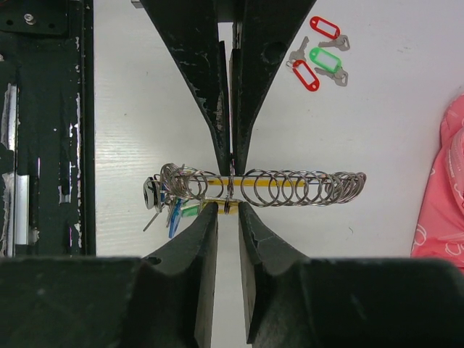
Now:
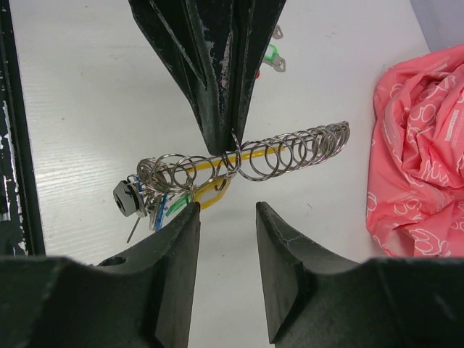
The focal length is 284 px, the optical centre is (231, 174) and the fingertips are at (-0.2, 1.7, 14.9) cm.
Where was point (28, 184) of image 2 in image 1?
[88, 171]
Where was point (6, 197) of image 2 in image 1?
[70, 181]
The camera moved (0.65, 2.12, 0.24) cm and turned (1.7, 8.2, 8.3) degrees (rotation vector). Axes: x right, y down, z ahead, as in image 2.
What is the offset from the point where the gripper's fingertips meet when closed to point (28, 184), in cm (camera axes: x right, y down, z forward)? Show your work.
Match in image 1: (88, 171)
Lens distortion: small
Corrected for the turn = (88, 171) rotated by (-1.7, -8.2, -8.3) degrees = (34, 205)
Shift in y = 205 - 184 = 21 px
Pixels from centre = 205 - 174 = 31 px
Depth = (focal length * move down - pixels from centre * move ahead) / shift = (284 * 2.12 - 31 * 0.24) / 21 = (602.08 - 7.44) / 21 = 594.64 / 21 = 28.3 cm
Right of the camera: about -20.5 cm
Down from the camera: about 1.0 cm
Offset = (right, down, depth) - fingertips = (-20.5, 1.0, 28.3) - (-0.2, 1.7, 14.9) = (-20.3, -0.7, 13.4) cm
Between the fingers? no
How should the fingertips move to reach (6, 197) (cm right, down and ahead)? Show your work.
Match in image 1: (70, 181)
Lens distortion: small
Corrected for the turn = (70, 181) rotated by (-1.7, -8.2, -8.3) degrees = (14, 219)
Shift in y = 219 - 197 = 22 px
Pixels from centre = 219 - 174 = 45 px
Depth = (focal length * move down - pixels from centre * move ahead) / shift = (284 * 2.12 - 45 * 0.24) / 22 = (602.08 - 10.8) / 22 = 591.28 / 22 = 26.9 cm
Right of the camera: about -21.6 cm
Down from the camera: about 2.2 cm
Offset = (right, down, depth) - fingertips = (-21.6, 2.2, 26.9) - (-0.2, 1.7, 14.9) = (-21.4, 0.5, 12.0) cm
Between the fingers? no
